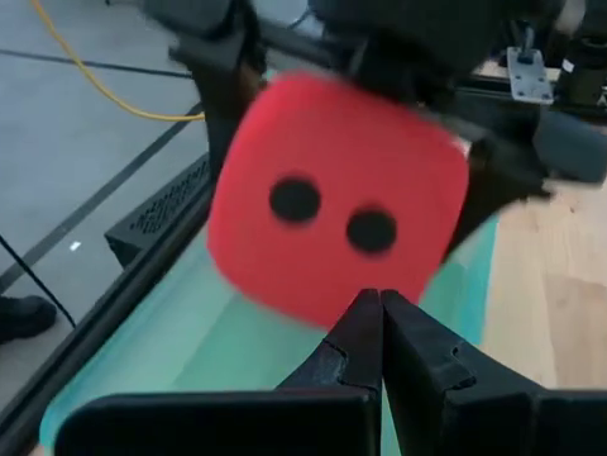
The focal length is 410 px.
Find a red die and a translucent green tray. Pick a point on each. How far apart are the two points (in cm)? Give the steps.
Red die: at (342, 188), depth ≈ 13.2 cm
Translucent green tray: at (201, 341), depth ≈ 28.2 cm
Gap across the image ≈ 13.2 cm
Depth gap = 28.2 - 13.2 = 15.0 cm
Total distance = sqrt(gap across the image^2 + depth gap^2) = sqrt(13.2^2 + 15.0^2) = 20.0 cm
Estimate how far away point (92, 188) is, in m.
1.741
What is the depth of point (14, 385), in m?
1.103
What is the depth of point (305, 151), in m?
0.130
